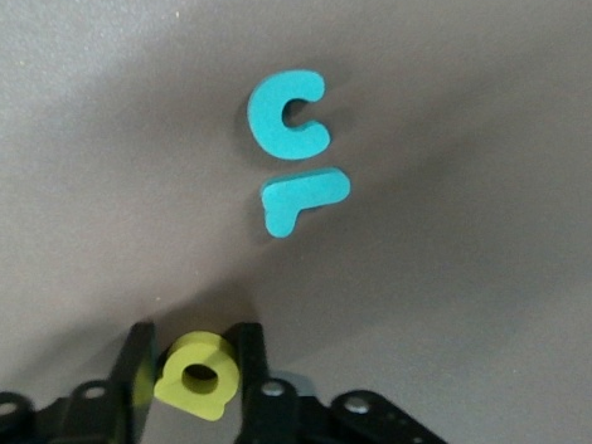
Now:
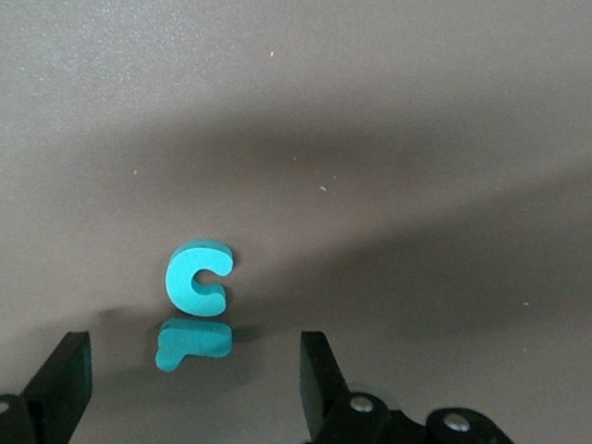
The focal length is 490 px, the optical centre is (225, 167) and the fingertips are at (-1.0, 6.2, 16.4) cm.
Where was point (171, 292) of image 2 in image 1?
[261, 135]
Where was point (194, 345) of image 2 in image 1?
[306, 196]
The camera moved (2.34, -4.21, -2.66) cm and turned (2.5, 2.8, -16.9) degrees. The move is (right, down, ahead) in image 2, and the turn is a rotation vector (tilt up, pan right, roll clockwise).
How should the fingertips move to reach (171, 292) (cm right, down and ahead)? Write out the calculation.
Same point in image 1: (261, 135)
Lens distortion: small
Corrected for the turn = (261, 135) rotated by (-2.5, -2.8, 16.9) degrees = (242, 164)
Parallax in y = 164 - 292 = -128 px
Pixels from centre = 164 - 167 = -3 px
Depth = (focal length · move down - pixels from centre · move ahead) / parallax = (490 · (-4.21) - (-3) · (-2.66)) / (-128) = (-2062.9 - 7.98) / (-128) = -2070.88 / (-128) = 16.2 cm
Right of the camera = (x - centre x) · depth / focal length = (171 - 225) · 16.2 / 490 = -1.8 cm
Down from the camera = (y - centre y) · depth / focal length = (292 - 167) · 16.2 / 490 = 4.1 cm
From the fingertips = (right, down, depth) - fingertips = (-1.8, 4.1, 16.2) - (-1.0, 6.2, 16.4) = (-0.8, -2.1, -0.2) cm
Between the fingers? no
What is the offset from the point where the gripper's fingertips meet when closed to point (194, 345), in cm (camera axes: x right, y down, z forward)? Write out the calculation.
Same point in image 1: (306, 196)
Lens distortion: small
Corrected for the turn = (306, 196) rotated by (-2.5, -2.8, 16.9) degrees = (267, 236)
Parallax in y = 236 - 345 = -109 px
Pixels from centre = 236 - 167 = 69 px
Depth = (focal length · move down - pixels from centre · move ahead) / parallax = (490 · (-4.21) - 69 · (-2.66)) / (-109) = (-2062.9 - (-183.54)) / (-109) = -1879.36 / (-109) = 17.2 cm
Right of the camera = (x - centre x) · depth / focal length = (194 - 225) · 17.2 / 490 = -1.1 cm
Down from the camera = (y - centre y) · depth / focal length = (345 - 167) · 17.2 / 490 = 6.2 cm
From the fingertips = (right, down, depth) - fingertips = (-1.1, 6.2, 17.2) - (-1.0, 6.2, 16.4) = (-0.1, 0.0, 0.8) cm
Between the fingers? maybe
